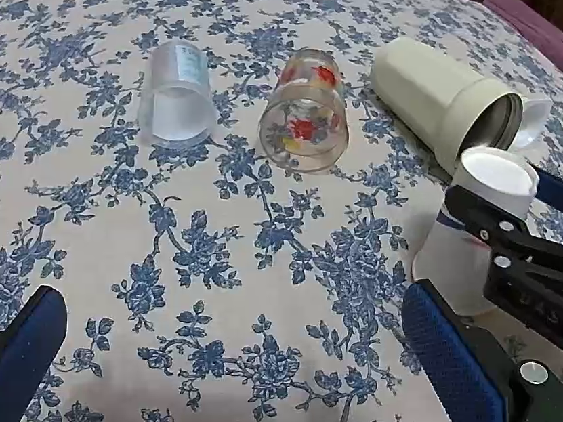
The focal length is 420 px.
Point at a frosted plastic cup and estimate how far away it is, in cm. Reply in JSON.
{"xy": [177, 116], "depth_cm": 31.6}
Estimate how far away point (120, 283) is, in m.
0.23
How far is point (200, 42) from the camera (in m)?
0.46
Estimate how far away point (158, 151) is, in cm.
32.1
